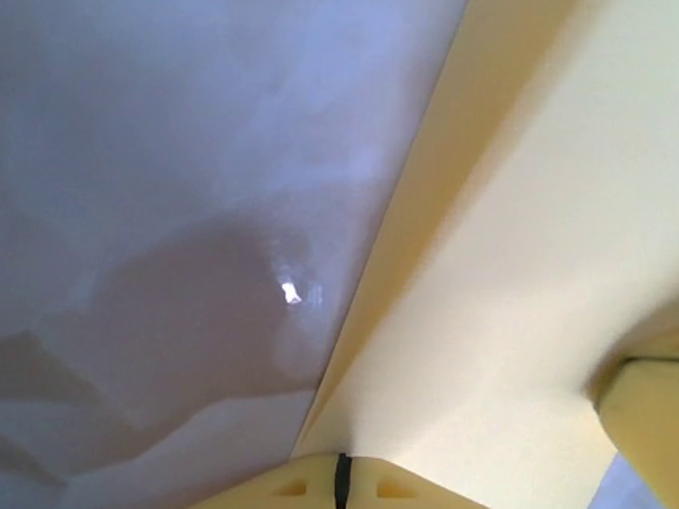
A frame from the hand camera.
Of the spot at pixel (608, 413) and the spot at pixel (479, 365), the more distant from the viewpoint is the spot at pixel (608, 413).
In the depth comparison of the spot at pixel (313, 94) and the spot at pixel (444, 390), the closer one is the spot at pixel (313, 94).
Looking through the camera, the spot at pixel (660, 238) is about 0.105 metres away.
